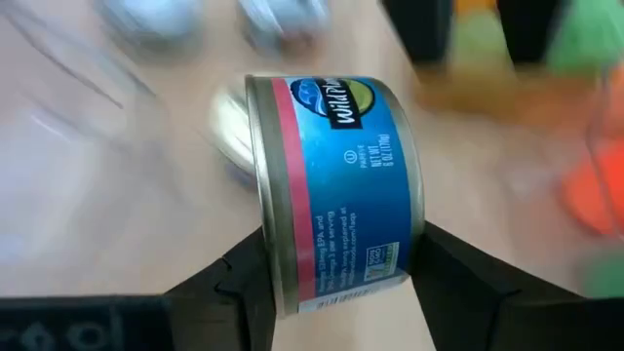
What's the distance to the blue-labelled round tin can located at (331, 185) from the camera position? Use centimetres. A rough figure will do. Answer: 7cm
What's the distance to point (320, 14) from the camera position? Use centimetres. A rough figure will do. Answer: 29cm
What's the distance to point (430, 213) from the camera position? Use centimetres. A rough figure will do. Answer: 25cm
What's the distance to point (359, 250) from the camera position? Use centimetres. A rough figure will do. Answer: 8cm
What's the distance to point (291, 193) from the camera position? Use centimetres. A rough figure will do. Answer: 7cm
What's the distance to point (453, 50) from the camera position? Use centimetres. A rough figure will do. Answer: 26cm
Depth difference? point (570, 30) vs. point (481, 293). Use centimetres. A rough figure will do. Answer: 17cm
Measure the blue-labelled round tin can located at (331, 185) to point (453, 50), straight line. Use centimetres. A rough figure will do. Answer: 24cm
